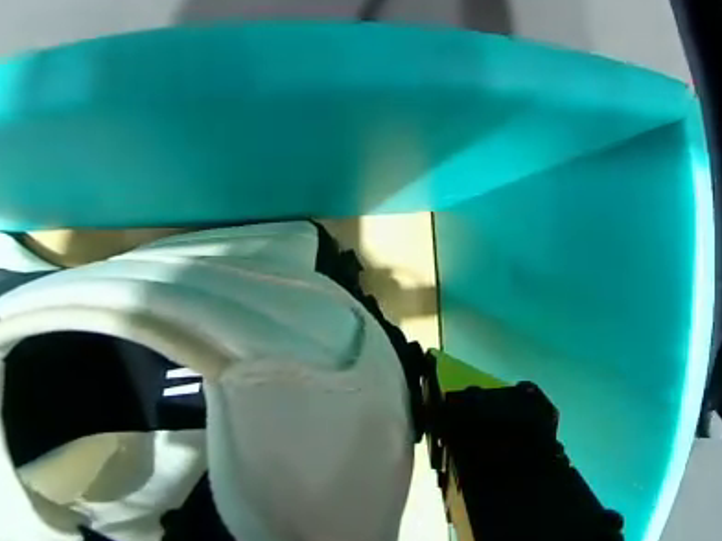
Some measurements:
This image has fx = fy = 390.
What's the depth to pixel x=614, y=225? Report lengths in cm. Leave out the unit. 7.5
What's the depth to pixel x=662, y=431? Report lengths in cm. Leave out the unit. 6.4
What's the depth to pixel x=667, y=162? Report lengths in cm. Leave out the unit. 5.7
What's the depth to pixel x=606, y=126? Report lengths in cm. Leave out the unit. 5.6
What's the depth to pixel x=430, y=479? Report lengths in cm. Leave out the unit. 20.0
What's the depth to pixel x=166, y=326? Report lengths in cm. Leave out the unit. 7.9
